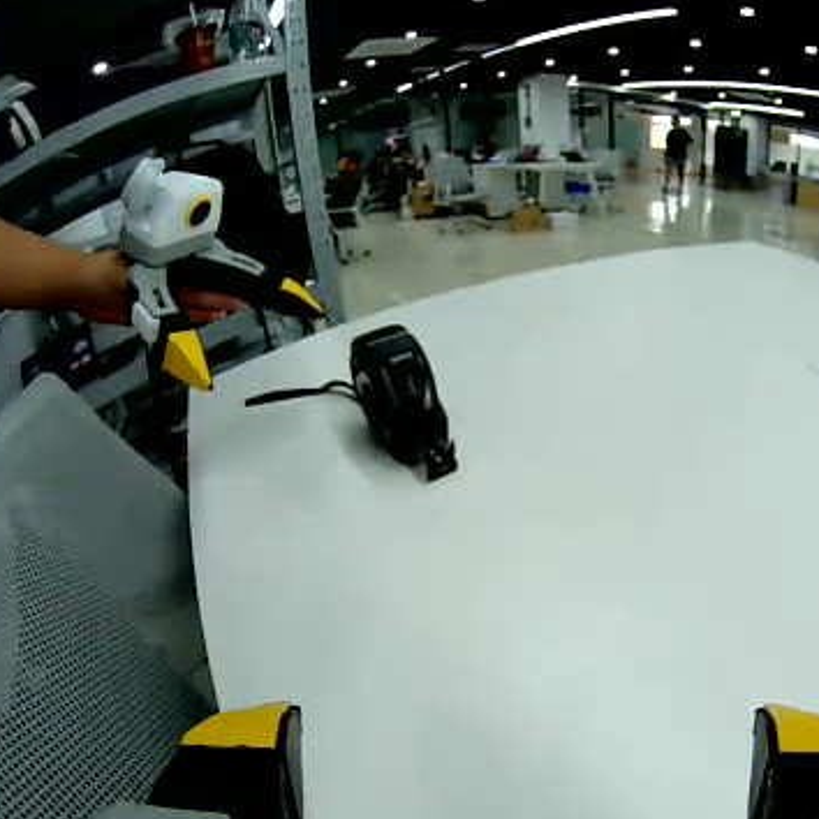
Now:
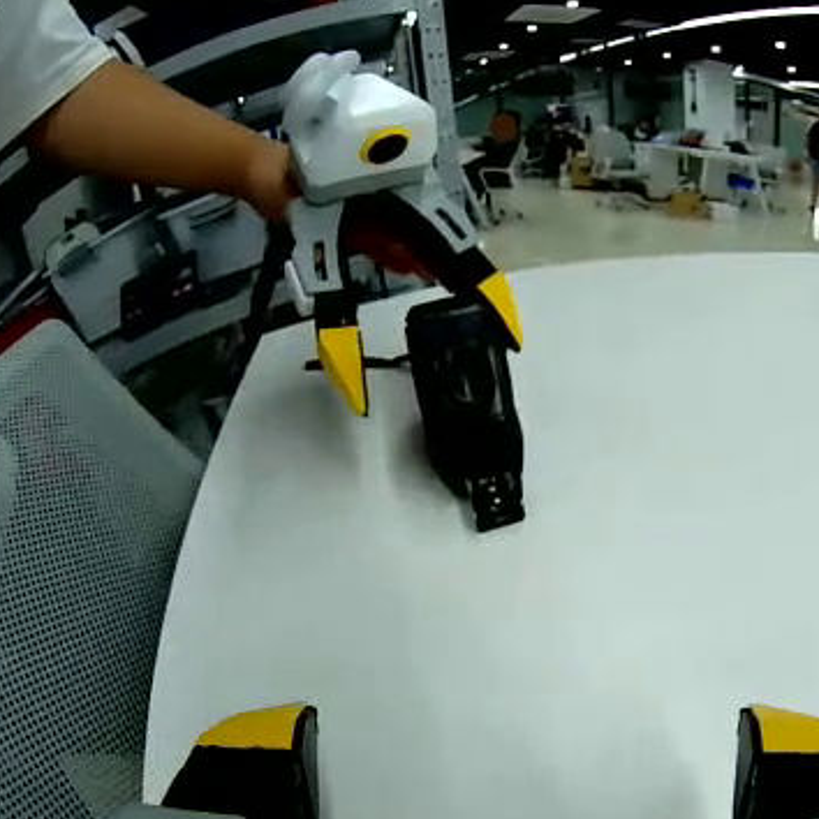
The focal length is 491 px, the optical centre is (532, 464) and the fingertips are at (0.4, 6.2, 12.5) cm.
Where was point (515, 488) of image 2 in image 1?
[448, 448]
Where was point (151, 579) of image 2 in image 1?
[164, 594]
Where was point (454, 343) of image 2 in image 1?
[396, 356]
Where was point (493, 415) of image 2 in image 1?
[426, 404]
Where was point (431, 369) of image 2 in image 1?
[385, 373]
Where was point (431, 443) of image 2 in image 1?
[384, 430]
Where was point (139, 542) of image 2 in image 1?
[148, 563]
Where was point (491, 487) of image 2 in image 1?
[431, 451]
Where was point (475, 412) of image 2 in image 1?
[415, 403]
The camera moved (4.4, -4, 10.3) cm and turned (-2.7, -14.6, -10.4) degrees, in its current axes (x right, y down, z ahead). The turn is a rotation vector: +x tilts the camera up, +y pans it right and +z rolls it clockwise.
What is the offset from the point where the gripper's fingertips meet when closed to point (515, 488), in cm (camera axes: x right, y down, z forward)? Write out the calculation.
In image 1: (448, 448)
Lens distortion: small
With the camera's turn undone = (448, 448) rotated by (2.7, 14.6, 10.4) degrees = (580, 422)
Disparity in y = 422 - 488 = -66 px
Pixels from centre = 422 - 464 = -42 px
Depth = (focal length * move down - pixels from centre * move ahead) / disparity = (491 * (-4) - (-42) * 10.3) / (-66) = (-1964 - (-432.6)) / (-66) = -1531.4 / (-66) = 23.2 cm
Right of the camera = (x - centre x) * depth / focal length = (515 - 532) * 23.2 / 491 = -0.8 cm
Down from the camera = (y - centre y) * depth / focal length = (488 - 464) * 23.2 / 491 = 1.1 cm
Offset = (right, down, depth) - fingertips = (-0.8, 1.1, 23.2) - (0.4, 6.2, 12.5) = (-1.2, -5.1, 10.7) cm
Between the fingers? no
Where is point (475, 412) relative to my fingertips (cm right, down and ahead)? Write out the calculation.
In image 1: (415, 403)
Lens distortion: small
With the camera's turn undone = (415, 403) rotated by (2.7, 14.6, 10.4) degrees = (556, 373)
Disparity in x = 556 - 475 = 81 px
Pixels from centre = 556 - 532 = 24 px
Depth = (focal length * move right - pixels from centre * move ahead) / disparity = (491 * 4.4 - 24 * 10.3) / 81 = (2160.4 - 247.2) / 81 = 1913.2 / 81 = 23.6 cm
Right of the camera = (x - centre x) * depth / focal length = (475 - 532) * 23.6 / 491 = -2.7 cm
Down from the camera = (y - centre y) * depth / focal length = (412 - 464) * 23.6 / 491 = -2.5 cm
Offset = (right, down, depth) - fingertips = (-2.7, -2.5, 23.6) - (0.4, 6.2, 12.5) = (-3.1, -8.7, 11.1) cm
Between the fingers? no
